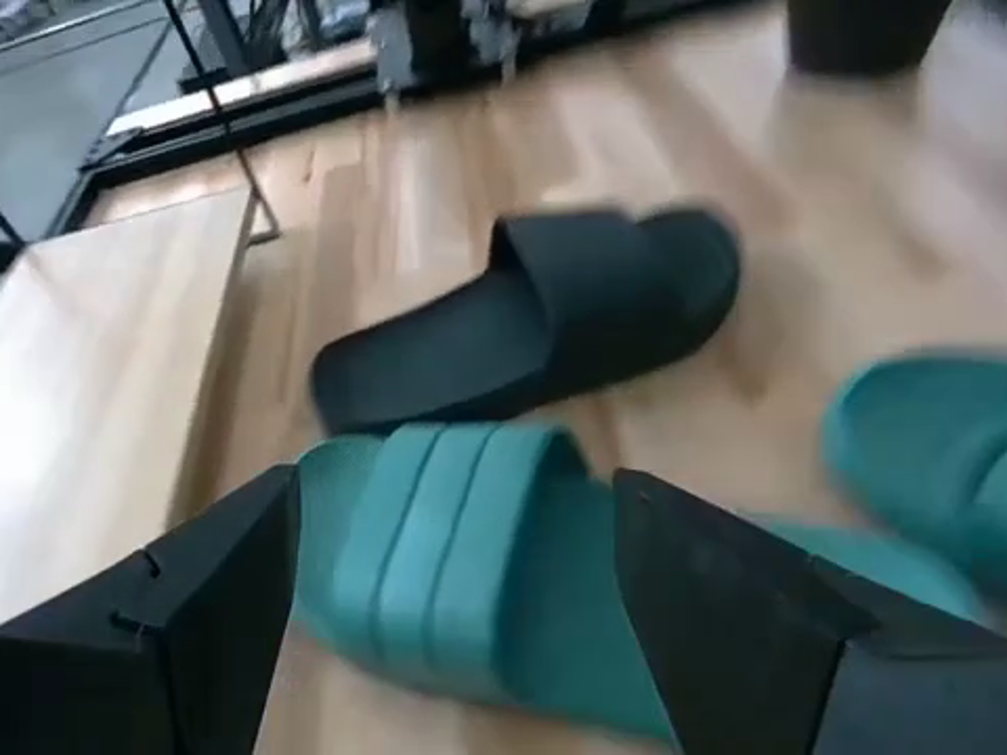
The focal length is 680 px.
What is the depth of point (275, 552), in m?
0.089
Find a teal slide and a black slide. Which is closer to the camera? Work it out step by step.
Teal slide: at (458, 594), depth ≈ 23.2 cm
Black slide: at (598, 300), depth ≈ 31.8 cm
Compare the depths: 23.2 < 31.8
Answer: teal slide
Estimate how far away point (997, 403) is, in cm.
25.0
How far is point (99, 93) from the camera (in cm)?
396.3
